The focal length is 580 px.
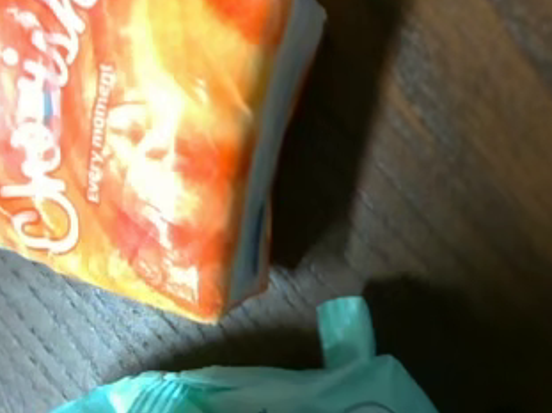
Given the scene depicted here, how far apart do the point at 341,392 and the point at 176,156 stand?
43 mm

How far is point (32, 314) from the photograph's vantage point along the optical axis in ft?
0.411

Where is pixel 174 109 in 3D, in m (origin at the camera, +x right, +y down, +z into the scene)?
(-0.014, -0.013, 0.080)

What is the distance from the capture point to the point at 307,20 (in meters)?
0.089

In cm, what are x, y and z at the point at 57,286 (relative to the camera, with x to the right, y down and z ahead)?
(-4.6, 1.7, 12.3)

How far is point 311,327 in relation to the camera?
11.0 cm

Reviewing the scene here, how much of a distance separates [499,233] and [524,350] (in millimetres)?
22

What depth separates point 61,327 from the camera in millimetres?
124

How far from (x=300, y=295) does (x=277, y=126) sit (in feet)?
0.119

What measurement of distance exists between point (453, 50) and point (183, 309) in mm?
64

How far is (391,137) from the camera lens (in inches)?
4.11

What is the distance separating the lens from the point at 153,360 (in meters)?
0.119

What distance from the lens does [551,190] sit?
0.098 meters

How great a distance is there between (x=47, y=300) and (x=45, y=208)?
43 mm

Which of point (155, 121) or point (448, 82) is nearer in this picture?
point (155, 121)

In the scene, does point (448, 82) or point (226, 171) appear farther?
point (448, 82)

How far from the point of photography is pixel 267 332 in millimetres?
112

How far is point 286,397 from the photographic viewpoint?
85 millimetres

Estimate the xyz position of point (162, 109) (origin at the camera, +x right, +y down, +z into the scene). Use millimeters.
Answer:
(-15, -13, 81)

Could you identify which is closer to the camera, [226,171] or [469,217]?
[226,171]

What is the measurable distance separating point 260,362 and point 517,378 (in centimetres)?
4.9
